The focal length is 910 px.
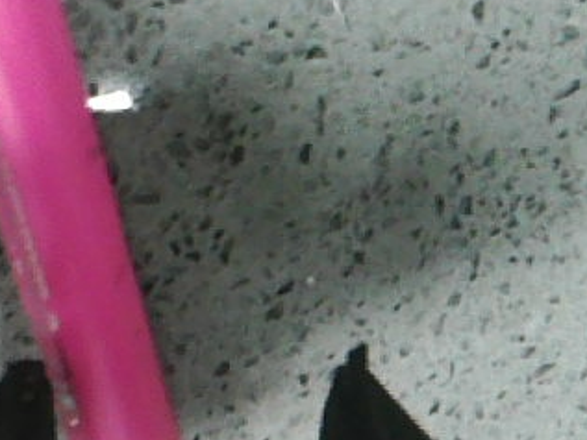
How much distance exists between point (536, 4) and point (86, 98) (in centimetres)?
7.1

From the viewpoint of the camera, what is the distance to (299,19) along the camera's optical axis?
0.13m

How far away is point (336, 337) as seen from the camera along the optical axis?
0.485ft

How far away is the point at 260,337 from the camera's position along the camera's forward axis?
143 millimetres

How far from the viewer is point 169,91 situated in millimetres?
125

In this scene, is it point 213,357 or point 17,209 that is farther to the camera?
point 213,357

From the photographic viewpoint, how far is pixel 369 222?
0.14 m

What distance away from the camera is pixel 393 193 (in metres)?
0.14

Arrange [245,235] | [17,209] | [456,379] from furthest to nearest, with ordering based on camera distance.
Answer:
[456,379]
[245,235]
[17,209]

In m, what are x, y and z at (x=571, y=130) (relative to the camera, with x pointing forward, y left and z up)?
(0.151, -0.044, 0.014)

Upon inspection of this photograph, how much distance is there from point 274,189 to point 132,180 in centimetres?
2.2

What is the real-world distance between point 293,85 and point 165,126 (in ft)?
0.06

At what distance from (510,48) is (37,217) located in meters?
0.08

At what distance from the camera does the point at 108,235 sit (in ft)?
0.38

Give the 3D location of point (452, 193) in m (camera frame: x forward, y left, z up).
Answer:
(0.147, -0.025, 0.004)

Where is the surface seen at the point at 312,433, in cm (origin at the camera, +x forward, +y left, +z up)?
(15.2, -0.3, -3.5)

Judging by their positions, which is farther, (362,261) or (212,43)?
(362,261)

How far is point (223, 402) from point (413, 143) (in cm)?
5.0

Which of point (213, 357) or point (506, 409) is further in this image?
point (506, 409)

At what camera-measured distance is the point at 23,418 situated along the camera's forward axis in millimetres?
94

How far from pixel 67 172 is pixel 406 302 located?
6.4 centimetres

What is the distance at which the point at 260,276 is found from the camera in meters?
0.14

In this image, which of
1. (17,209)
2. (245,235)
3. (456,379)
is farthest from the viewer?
(456,379)
